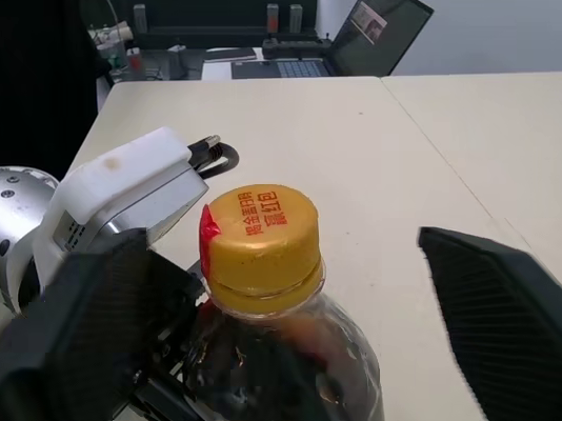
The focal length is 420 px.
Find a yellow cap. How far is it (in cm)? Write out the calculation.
Pixel: (260, 237)
Edges: (254, 185), (267, 314)
Size in the image = sqrt((267 - 254)^2 + (314 - 185)^2) = 130 px
True size ≈ 2.9 cm
Distance from the camera = focal length * true size / size in the image = 420 * 2.9 / 130 = 9.4 cm
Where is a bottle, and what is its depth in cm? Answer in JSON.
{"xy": [260, 345], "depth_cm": 10.1}
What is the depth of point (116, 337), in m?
0.078
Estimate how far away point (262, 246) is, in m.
0.088
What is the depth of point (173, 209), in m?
0.126
